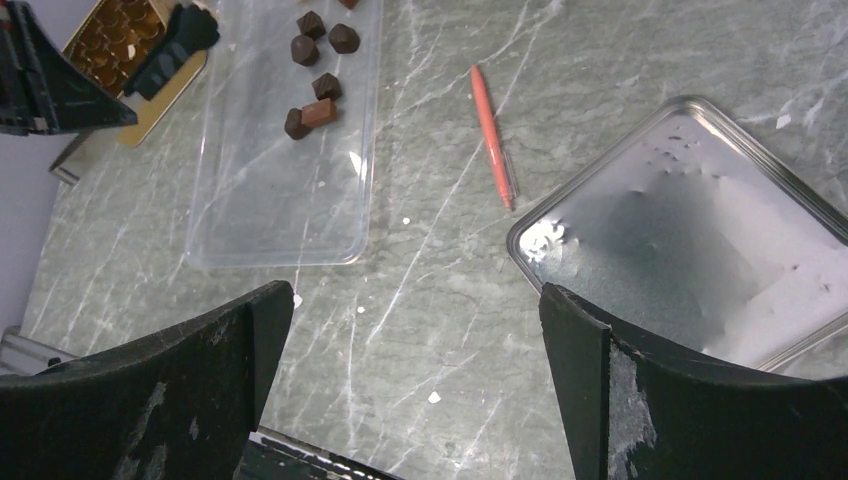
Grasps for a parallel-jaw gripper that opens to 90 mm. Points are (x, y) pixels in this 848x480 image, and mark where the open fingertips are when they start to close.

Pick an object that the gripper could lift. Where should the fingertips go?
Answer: [[309, 96], [317, 146]]

